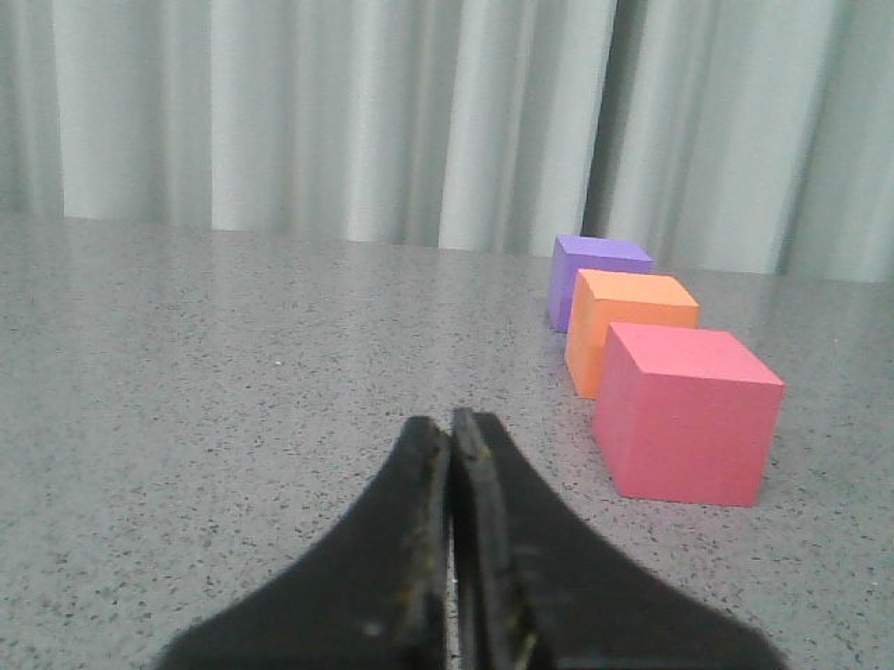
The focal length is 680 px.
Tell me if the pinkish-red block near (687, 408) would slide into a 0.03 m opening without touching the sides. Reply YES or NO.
NO.
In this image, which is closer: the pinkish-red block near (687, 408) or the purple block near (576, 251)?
The pinkish-red block.
